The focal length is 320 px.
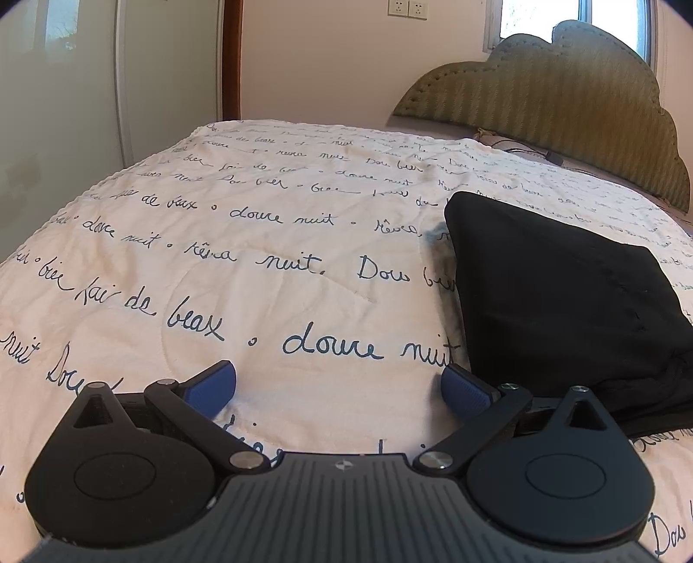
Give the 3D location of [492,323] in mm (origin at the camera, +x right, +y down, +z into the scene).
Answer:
(71, 15, 142)

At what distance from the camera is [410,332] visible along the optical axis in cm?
17.0

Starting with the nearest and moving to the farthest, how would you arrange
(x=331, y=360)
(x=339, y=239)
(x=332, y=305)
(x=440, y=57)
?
(x=331, y=360), (x=332, y=305), (x=339, y=239), (x=440, y=57)

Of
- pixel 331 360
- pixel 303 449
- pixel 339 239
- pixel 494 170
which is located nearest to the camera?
pixel 303 449

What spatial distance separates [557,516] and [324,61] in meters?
1.558

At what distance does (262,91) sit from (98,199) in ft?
4.298

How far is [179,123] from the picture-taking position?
0.939 meters

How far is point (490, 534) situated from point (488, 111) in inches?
61.40

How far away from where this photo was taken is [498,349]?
0.133 m

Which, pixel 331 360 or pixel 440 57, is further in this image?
pixel 440 57

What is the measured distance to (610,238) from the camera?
0.325 metres

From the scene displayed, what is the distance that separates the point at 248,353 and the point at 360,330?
0.058m

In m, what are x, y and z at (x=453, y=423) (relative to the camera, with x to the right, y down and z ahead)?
(0.048, 0.057, 0.126)

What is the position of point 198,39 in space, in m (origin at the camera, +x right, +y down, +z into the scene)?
(-0.551, -0.970, 0.869)

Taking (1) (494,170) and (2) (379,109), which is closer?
(1) (494,170)

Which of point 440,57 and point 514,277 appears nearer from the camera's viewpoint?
point 514,277

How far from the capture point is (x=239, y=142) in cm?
46.7

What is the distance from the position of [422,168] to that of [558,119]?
1333 millimetres

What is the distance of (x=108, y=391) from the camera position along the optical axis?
0.078 m

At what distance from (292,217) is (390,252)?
0.293ft

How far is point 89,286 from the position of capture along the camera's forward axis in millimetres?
171

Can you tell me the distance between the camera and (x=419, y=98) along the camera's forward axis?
1.206 meters

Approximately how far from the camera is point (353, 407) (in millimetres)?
130
